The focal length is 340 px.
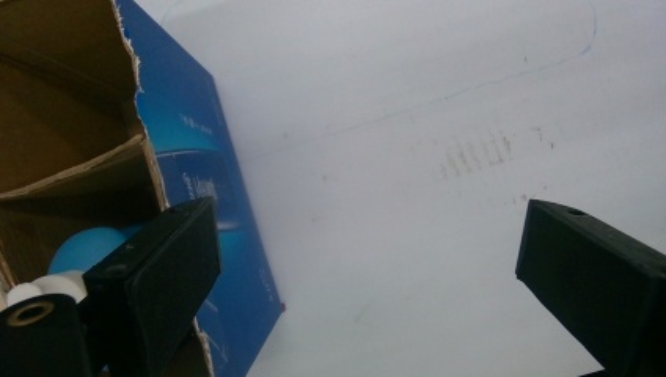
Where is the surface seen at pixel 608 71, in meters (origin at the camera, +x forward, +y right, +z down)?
(0.343, 0.279, -0.119)

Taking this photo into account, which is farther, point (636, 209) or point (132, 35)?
point (636, 209)

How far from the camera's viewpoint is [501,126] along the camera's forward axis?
0.337 meters

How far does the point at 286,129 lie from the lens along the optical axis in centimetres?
33.9

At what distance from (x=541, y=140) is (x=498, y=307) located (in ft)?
0.561

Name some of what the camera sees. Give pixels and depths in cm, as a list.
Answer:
- box [195,165]: 22.5 cm
- sheet [409,101]: 33.6 cm

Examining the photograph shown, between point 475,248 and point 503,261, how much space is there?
31 mm

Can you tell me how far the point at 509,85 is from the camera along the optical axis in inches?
13.38

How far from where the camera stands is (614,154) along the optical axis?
33.8 centimetres

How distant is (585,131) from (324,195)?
0.270 m

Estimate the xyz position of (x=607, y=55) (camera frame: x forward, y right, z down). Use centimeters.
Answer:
(34.3, 27.8, -13.5)

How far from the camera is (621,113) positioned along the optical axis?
0.341 m

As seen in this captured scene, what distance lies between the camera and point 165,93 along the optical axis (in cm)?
21.1

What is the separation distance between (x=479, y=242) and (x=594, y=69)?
8.35 inches

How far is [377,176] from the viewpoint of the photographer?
1.097 feet

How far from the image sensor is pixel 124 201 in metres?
0.286

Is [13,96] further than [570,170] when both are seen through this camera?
No

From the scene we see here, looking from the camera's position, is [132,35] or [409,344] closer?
[132,35]
